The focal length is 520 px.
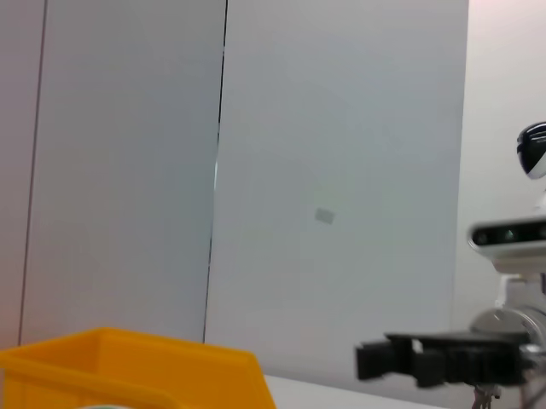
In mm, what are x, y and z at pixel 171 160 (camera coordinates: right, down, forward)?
(-142, -69, 775)

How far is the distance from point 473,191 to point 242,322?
185.7 cm

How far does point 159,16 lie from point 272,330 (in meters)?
0.513

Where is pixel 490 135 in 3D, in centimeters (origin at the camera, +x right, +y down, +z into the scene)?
(102.4, -33.1, 240.2)

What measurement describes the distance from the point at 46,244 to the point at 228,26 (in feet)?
1.741

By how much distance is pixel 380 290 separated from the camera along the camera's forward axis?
816mm

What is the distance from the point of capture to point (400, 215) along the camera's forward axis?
0.814 metres

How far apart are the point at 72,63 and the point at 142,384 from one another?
352mm

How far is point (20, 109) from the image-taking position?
514mm

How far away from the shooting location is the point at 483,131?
94.90 inches

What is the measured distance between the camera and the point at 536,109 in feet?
7.699

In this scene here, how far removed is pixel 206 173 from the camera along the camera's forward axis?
2.885 feet

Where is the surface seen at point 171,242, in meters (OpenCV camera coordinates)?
(-0.144, 0.054, 0.786)

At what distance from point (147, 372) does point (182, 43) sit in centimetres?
49.1

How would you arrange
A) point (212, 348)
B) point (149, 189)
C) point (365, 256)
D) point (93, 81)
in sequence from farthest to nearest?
point (365, 256), point (149, 189), point (93, 81), point (212, 348)

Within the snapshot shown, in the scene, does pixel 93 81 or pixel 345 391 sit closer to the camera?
pixel 93 81

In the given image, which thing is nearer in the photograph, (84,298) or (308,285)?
(84,298)

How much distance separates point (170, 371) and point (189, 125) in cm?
42.0

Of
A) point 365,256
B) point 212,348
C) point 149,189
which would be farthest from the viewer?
point 365,256

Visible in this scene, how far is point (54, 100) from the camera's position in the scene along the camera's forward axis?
1.815 feet

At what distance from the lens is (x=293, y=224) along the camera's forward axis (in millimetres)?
862

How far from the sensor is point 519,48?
2356 millimetres

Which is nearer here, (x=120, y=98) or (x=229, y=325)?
(x=120, y=98)
